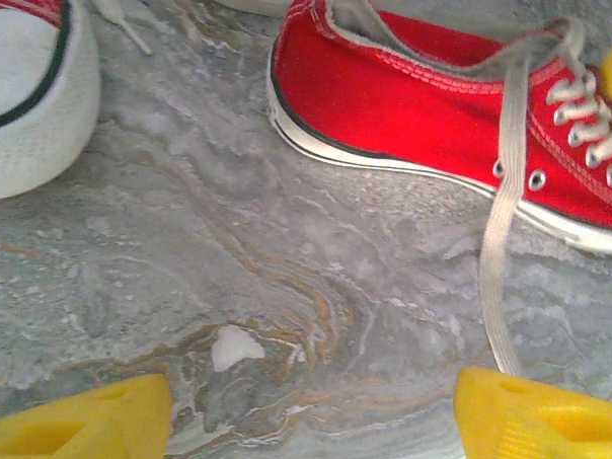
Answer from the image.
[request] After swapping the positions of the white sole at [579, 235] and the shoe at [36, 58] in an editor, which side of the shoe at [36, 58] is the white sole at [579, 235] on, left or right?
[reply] left
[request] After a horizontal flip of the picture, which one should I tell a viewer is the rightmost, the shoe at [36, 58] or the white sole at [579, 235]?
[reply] the shoe
